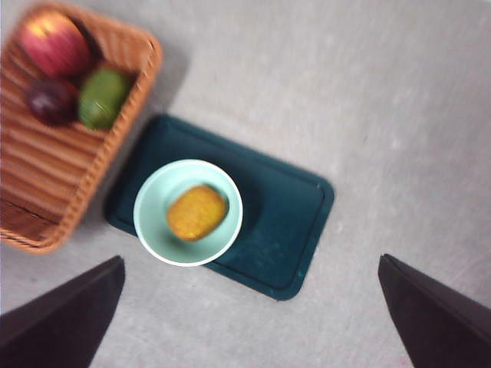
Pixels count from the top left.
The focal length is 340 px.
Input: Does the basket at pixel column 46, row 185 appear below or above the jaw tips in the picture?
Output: above
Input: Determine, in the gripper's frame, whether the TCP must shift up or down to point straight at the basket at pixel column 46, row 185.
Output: down
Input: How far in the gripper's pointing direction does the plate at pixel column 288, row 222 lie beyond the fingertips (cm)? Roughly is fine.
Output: 29 cm
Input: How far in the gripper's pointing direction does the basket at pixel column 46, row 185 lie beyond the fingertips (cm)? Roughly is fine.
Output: 31 cm
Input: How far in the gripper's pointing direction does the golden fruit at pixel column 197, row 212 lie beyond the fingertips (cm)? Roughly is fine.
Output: 26 cm
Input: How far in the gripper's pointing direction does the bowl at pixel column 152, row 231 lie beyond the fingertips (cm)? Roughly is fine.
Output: 25 cm
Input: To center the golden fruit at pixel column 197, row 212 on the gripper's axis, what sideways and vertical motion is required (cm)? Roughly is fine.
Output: 6 cm to the left, 10 cm down
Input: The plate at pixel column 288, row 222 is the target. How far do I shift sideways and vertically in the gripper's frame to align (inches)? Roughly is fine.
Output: 2 in to the right, 5 in down
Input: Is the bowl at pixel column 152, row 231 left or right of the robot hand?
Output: left
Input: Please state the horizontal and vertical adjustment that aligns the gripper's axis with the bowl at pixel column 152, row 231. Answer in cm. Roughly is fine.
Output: 11 cm to the left, 12 cm down
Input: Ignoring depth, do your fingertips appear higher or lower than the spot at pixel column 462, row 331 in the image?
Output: higher
